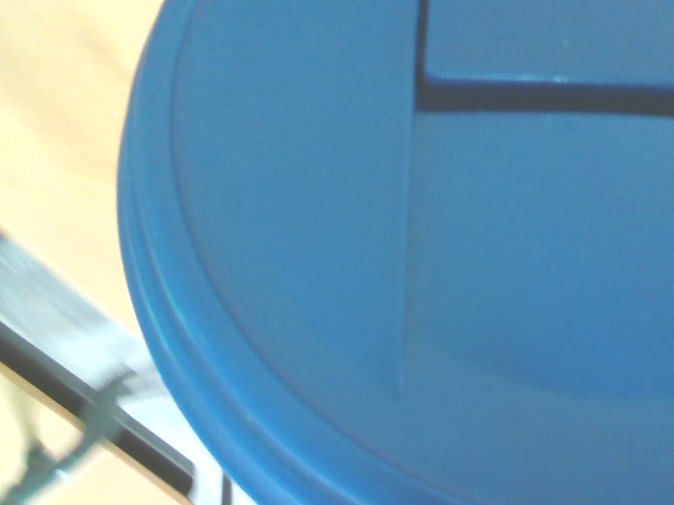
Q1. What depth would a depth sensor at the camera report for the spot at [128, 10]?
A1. 350 millimetres

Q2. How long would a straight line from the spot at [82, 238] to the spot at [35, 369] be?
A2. 190 millimetres

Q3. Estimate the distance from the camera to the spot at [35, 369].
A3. 526 millimetres

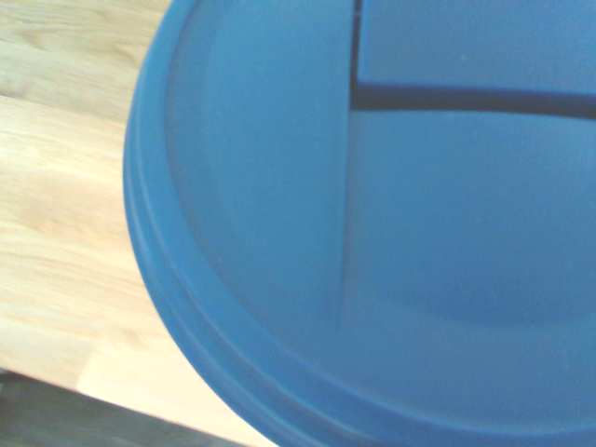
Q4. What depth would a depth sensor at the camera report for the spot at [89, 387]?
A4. 385 millimetres

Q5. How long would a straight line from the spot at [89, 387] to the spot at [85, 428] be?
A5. 831 millimetres

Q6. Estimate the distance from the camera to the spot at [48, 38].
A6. 486 millimetres

